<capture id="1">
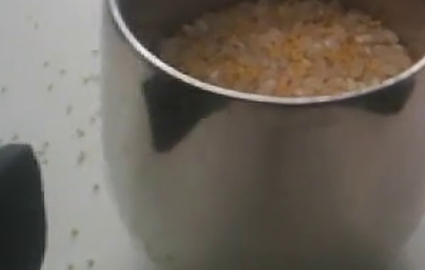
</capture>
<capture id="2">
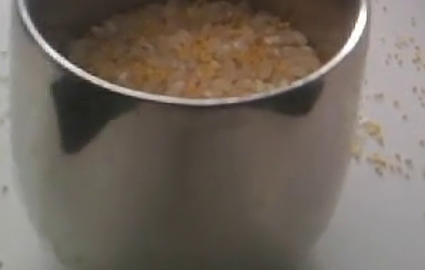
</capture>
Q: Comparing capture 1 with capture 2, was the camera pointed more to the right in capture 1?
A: no
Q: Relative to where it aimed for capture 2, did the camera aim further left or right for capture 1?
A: left
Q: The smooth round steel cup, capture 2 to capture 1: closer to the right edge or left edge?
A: right edge
